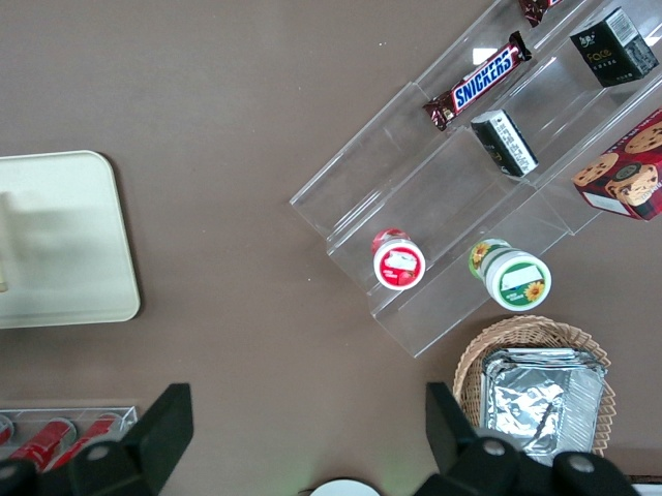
the surface at (336, 165) depth estimate ... 573 mm
which nearer the surface at (209, 53) vs the surface at (333, 481) ... the surface at (209, 53)
the surface at (297, 301) distance from viewpoint ... 628 mm
farther object (the surface at (437, 389) | the surface at (387, 414)) ... the surface at (387, 414)
estimated depth of the surface at (110, 314) ... 641 mm
